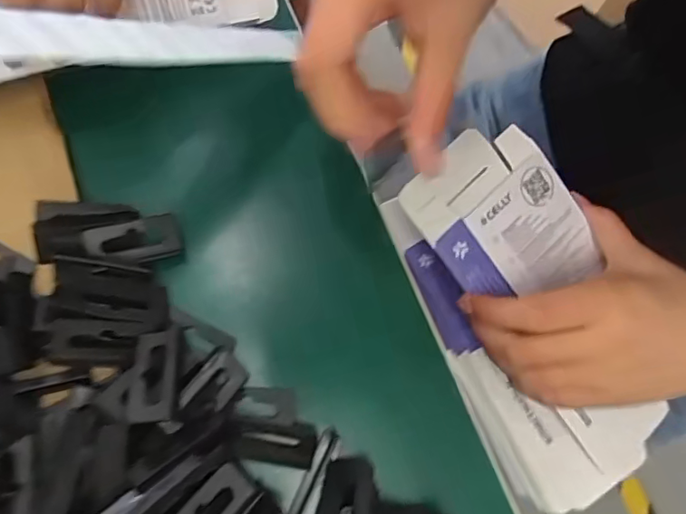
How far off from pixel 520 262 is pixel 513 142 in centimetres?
7.3

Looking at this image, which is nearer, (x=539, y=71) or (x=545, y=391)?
(x=545, y=391)

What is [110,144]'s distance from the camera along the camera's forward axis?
29.4cm

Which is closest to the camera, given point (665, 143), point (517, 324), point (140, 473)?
point (140, 473)

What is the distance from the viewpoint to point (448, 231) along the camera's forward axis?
318mm

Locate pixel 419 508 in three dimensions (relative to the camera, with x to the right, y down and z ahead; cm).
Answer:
(3.6, 12.2, 26.3)

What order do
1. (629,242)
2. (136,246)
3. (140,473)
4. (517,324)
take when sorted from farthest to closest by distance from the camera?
(629,242)
(517,324)
(136,246)
(140,473)

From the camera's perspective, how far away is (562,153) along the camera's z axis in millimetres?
504

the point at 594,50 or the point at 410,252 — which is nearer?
the point at 410,252

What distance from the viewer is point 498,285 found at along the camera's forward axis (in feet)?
1.072

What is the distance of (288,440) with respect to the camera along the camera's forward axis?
262 mm

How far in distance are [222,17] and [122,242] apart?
0.139 metres

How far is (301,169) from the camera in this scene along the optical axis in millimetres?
347

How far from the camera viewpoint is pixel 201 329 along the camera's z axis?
0.914ft

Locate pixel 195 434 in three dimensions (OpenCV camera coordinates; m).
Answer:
(-0.069, 0.083, 0.243)

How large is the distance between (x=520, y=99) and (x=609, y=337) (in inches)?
10.53

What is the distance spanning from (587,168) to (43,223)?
0.450 metres

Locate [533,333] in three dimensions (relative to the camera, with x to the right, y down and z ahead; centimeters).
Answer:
(10.4, 4.2, 30.6)

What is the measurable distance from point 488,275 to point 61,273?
23.9cm

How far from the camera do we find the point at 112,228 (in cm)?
26.5

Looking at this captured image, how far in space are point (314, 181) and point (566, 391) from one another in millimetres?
199

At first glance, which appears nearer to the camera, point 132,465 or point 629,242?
point 132,465

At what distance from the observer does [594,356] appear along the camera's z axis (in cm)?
30.8
